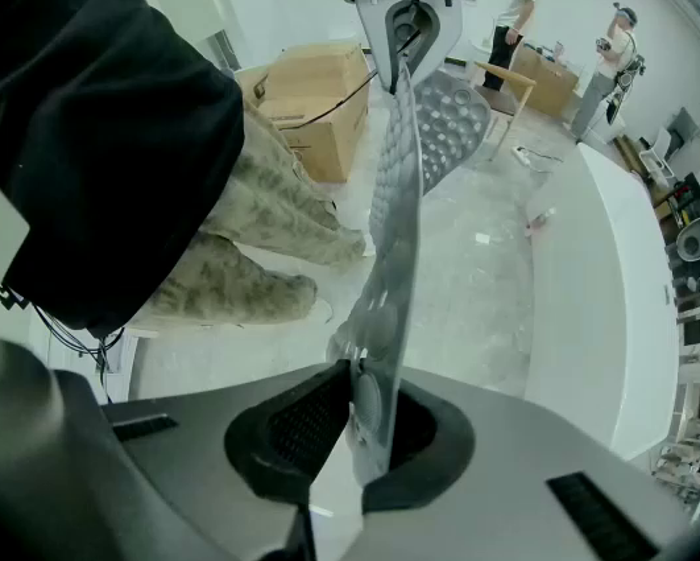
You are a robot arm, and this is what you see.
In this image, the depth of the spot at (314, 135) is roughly 809 millimetres.
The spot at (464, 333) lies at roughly 862 millimetres from the camera.
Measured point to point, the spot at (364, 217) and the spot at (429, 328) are 672 millimetres apart.
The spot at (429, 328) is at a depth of 887 millimetres.
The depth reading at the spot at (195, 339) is 977 millimetres.
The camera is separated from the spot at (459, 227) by 1001 millimetres.
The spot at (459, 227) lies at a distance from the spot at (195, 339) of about 1633 millimetres.
